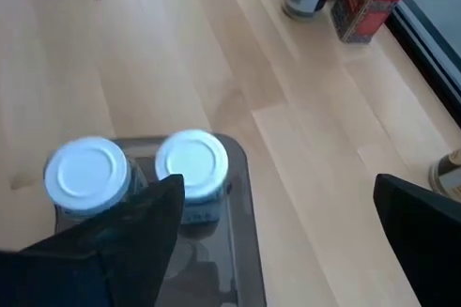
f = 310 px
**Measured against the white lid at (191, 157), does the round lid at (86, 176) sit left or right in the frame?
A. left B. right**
A.

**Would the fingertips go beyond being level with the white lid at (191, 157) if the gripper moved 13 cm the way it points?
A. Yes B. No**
A.

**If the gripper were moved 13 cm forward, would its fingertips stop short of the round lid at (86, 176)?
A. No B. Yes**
A.

